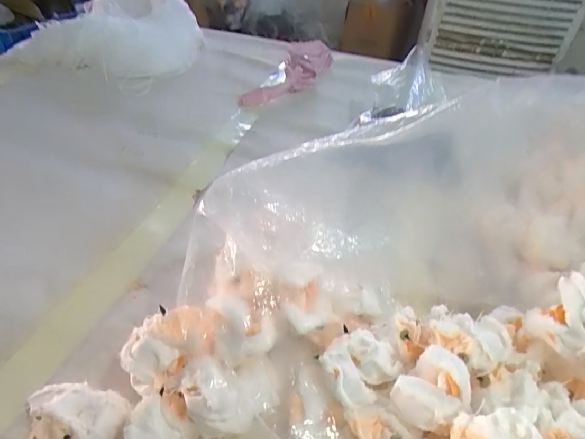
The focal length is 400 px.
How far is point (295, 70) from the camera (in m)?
0.84
